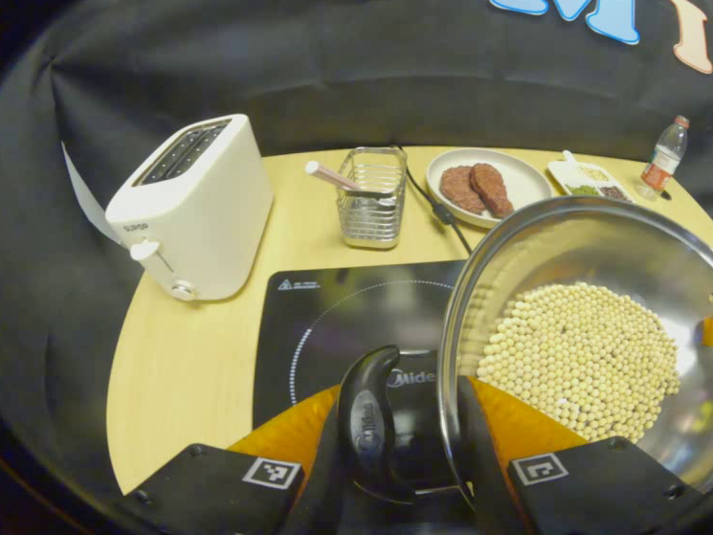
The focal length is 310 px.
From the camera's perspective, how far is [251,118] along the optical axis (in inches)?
19.86

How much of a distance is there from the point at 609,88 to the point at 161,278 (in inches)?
34.39

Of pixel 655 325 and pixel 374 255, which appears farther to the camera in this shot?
pixel 374 255

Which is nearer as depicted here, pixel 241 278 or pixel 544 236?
pixel 544 236

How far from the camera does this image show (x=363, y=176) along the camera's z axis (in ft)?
1.377

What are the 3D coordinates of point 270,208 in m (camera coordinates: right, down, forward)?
(-0.137, -0.103, 0.458)

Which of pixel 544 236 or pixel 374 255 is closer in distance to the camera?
pixel 544 236

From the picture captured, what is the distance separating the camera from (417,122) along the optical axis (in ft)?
1.693

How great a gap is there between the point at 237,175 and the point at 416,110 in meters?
0.360

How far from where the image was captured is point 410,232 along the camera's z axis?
16.71 inches

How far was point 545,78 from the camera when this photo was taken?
38.6cm

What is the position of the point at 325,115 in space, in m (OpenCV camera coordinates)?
(-0.067, -0.322, 0.509)

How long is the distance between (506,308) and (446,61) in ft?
1.586

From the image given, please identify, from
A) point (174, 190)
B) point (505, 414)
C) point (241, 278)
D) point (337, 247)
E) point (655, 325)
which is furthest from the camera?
point (337, 247)

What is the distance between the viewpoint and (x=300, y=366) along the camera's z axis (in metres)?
0.257

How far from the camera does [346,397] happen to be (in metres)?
0.118

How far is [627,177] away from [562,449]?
0.757 m

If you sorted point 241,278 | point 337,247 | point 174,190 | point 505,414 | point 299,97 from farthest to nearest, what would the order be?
1. point 299,97
2. point 337,247
3. point 241,278
4. point 174,190
5. point 505,414

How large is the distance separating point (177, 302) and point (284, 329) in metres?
0.201

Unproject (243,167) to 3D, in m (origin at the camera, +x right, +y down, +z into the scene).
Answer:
(-0.153, -0.146, 0.364)

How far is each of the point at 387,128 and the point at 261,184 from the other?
0.916 ft

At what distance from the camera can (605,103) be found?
0.395m

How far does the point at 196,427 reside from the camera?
259mm
